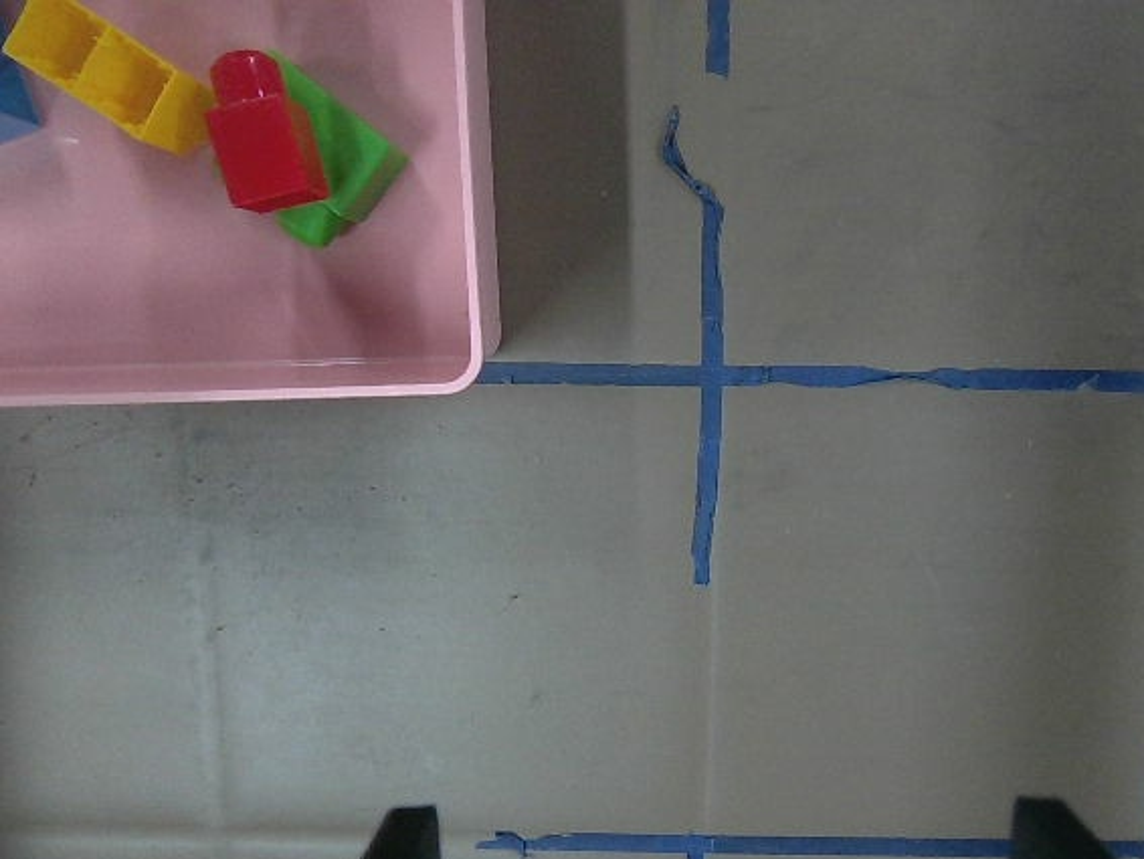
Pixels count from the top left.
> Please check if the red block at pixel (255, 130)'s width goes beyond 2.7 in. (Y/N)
N.
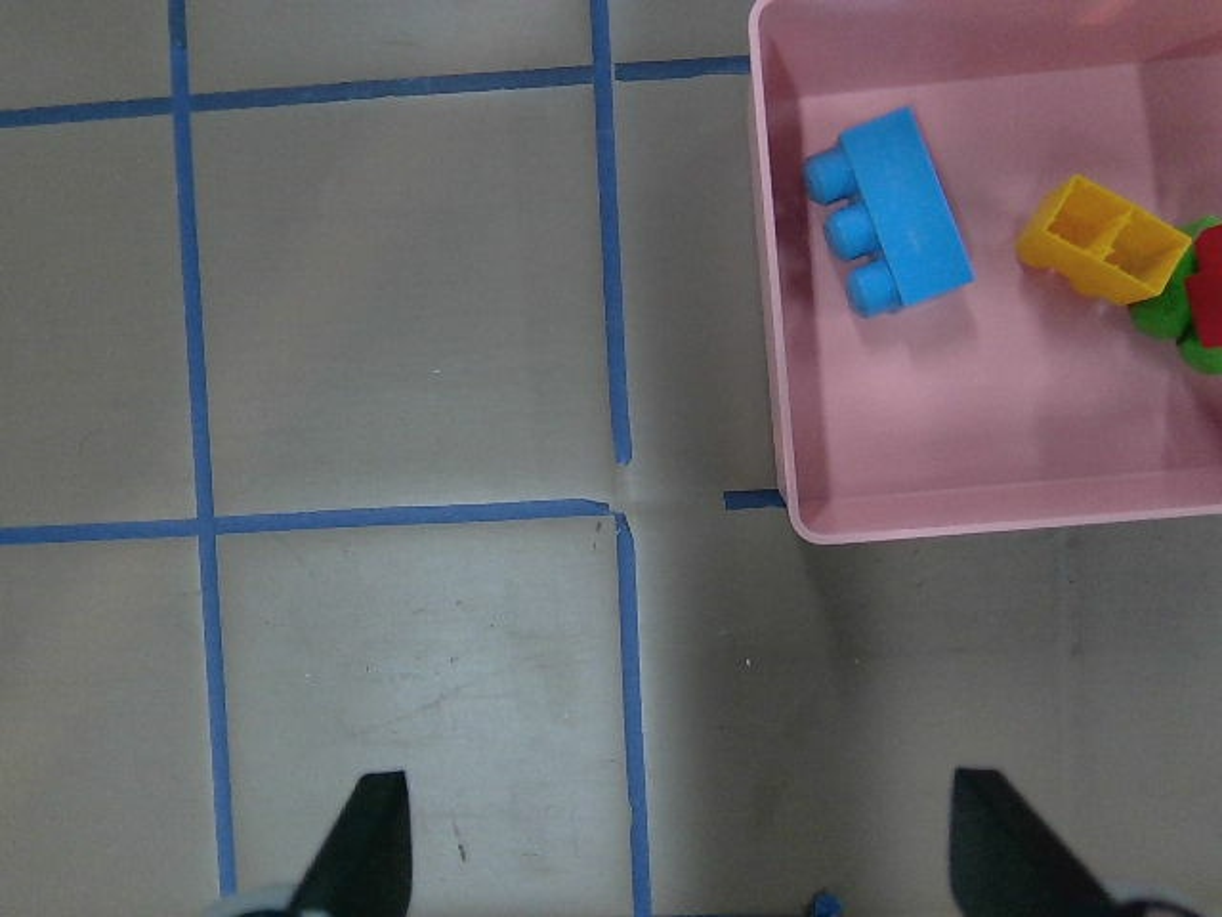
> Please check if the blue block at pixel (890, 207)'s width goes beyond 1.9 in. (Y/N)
Y.
